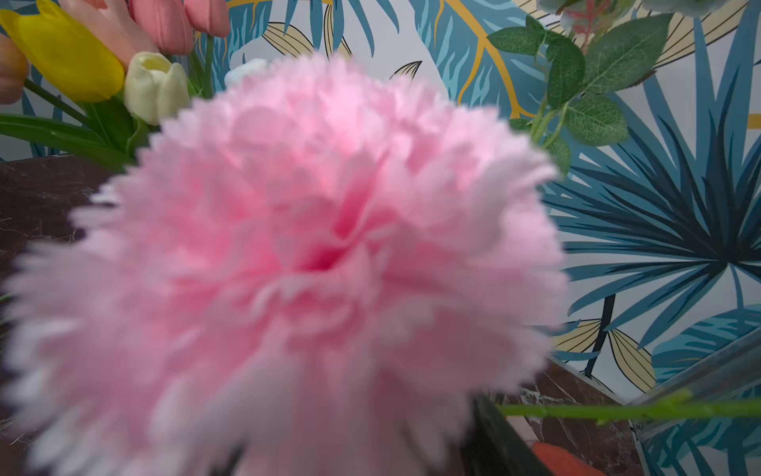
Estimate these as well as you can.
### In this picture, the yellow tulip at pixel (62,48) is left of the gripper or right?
left

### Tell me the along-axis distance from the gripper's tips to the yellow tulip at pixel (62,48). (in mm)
100 mm

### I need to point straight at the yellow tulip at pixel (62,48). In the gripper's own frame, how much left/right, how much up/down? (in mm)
164 mm to the left / 106 mm up

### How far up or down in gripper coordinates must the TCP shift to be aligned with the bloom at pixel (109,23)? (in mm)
122 mm up

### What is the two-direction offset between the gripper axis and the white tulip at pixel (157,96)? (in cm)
13.9 cm to the left / 8.5 cm up

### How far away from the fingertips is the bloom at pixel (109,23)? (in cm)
24.3 cm

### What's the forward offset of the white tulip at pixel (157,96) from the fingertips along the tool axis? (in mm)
123 mm

